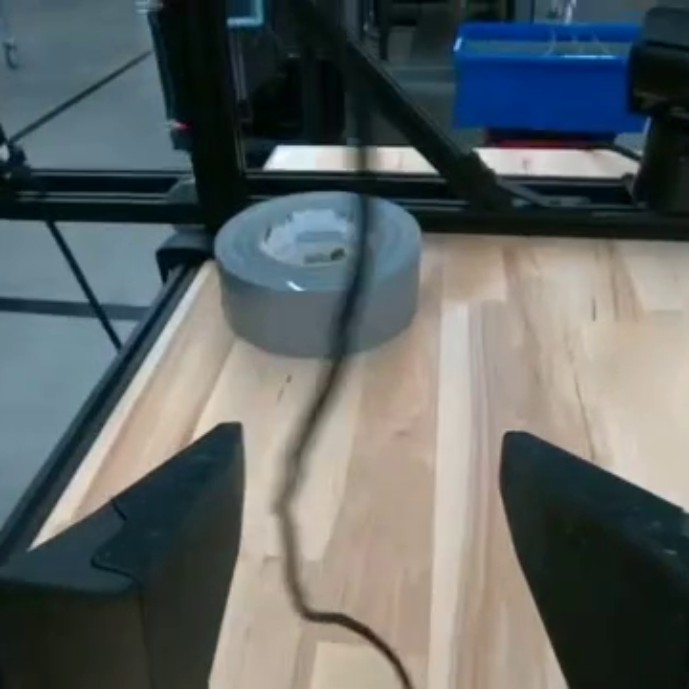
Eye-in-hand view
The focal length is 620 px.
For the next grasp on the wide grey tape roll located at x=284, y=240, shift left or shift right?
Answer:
Easy: left.
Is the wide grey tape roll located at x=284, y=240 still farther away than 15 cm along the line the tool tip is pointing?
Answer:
yes
